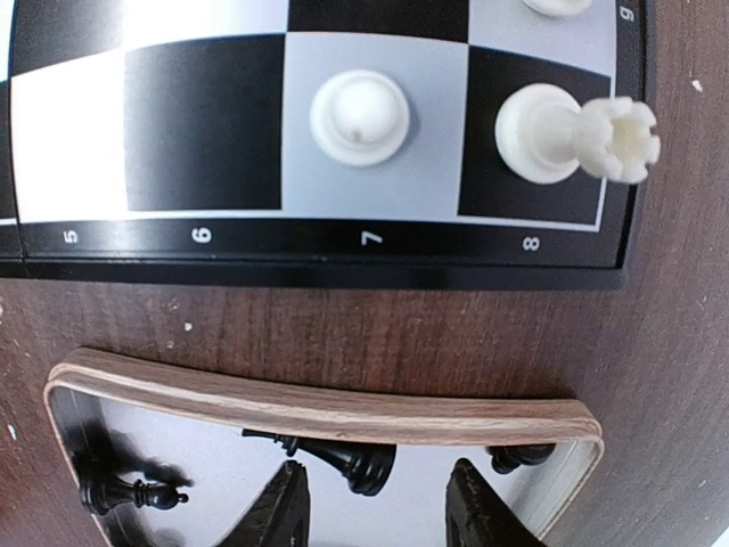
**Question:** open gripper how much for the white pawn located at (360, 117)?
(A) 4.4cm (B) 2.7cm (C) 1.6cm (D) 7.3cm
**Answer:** (C)

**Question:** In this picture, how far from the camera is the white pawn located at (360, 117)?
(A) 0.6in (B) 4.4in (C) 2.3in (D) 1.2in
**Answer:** (C)

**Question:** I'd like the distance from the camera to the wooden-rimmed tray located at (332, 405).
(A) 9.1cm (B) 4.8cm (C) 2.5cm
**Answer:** (A)

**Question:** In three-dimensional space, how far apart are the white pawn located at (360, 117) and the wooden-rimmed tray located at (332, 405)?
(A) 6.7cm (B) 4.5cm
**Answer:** (A)

